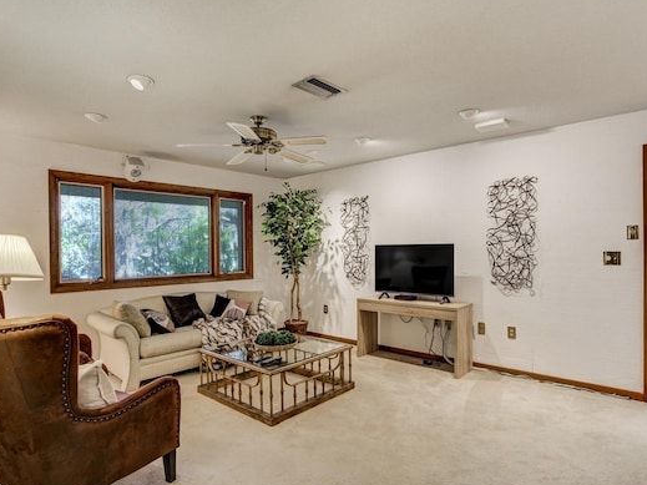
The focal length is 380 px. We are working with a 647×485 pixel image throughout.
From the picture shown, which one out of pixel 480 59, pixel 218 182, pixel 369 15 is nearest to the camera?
pixel 369 15

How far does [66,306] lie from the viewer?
13.4 feet

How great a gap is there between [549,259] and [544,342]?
2.69 ft

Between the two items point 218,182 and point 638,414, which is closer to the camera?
point 638,414

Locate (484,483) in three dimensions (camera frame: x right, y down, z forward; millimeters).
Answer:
(908, 1361, 2138)

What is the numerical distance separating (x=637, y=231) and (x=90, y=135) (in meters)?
5.19

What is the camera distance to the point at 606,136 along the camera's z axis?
3.50 m

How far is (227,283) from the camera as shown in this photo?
219 inches

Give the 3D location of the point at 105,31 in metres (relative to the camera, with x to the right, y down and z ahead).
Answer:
(-1.14, -1.10, 2.02)

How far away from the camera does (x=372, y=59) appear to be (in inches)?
92.6

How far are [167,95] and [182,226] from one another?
8.57 ft

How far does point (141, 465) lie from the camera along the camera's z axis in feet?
6.48

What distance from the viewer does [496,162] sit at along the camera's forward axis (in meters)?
4.12

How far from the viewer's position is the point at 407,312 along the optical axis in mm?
4237

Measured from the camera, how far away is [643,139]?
10.9ft

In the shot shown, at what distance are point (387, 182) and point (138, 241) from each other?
10.7ft

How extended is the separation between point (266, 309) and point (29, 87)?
3.21 metres

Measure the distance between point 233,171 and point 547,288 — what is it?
428cm

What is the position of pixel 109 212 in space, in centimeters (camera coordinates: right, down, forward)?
(-251, -35, 446)

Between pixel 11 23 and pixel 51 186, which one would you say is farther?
pixel 51 186

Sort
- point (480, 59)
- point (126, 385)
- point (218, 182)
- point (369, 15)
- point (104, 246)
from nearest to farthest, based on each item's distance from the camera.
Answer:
point (369, 15)
point (480, 59)
point (126, 385)
point (104, 246)
point (218, 182)

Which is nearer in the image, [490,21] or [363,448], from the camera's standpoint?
[490,21]

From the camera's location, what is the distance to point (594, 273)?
11.6ft
